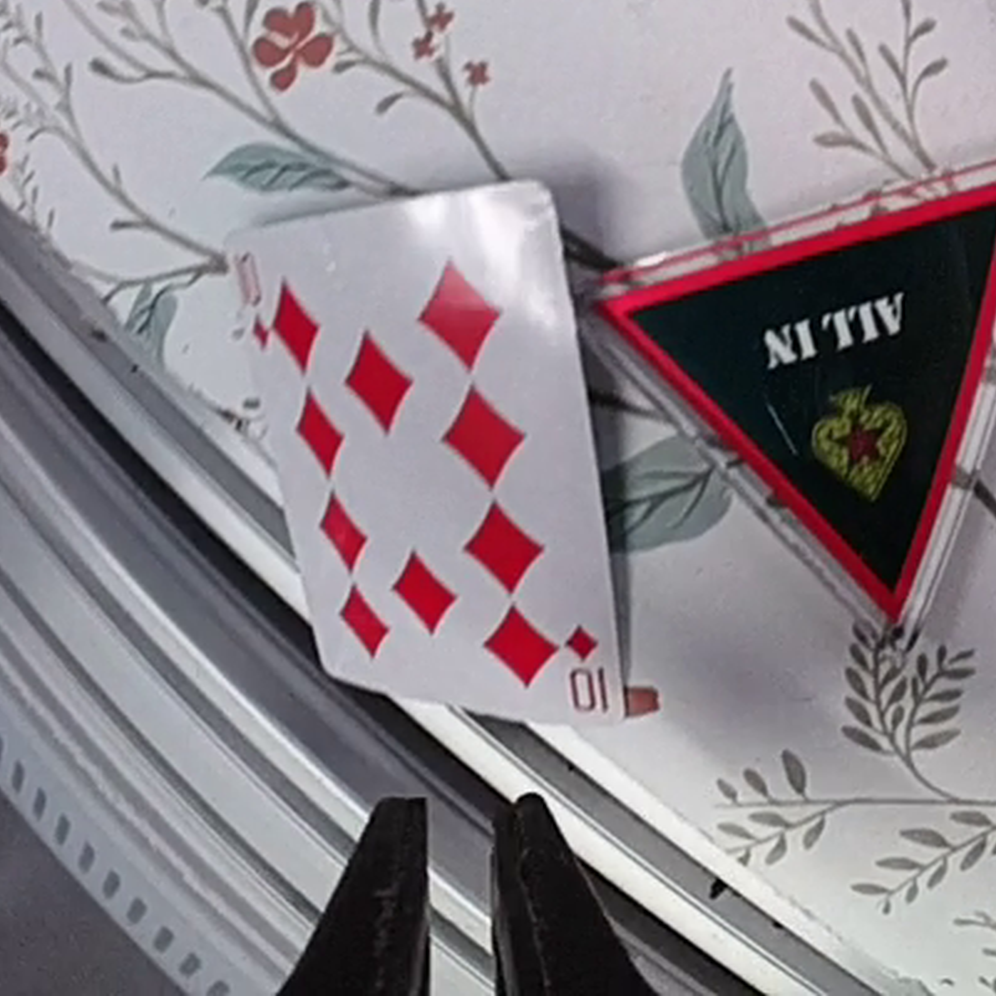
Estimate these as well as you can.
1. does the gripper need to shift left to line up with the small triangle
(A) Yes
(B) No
B
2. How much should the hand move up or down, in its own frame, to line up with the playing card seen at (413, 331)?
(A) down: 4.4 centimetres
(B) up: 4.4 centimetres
B
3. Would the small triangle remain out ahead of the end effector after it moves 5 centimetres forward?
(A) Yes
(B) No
B
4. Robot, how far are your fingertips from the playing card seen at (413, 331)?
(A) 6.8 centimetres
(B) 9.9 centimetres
A
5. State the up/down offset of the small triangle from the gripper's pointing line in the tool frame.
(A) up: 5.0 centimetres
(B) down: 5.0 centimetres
A
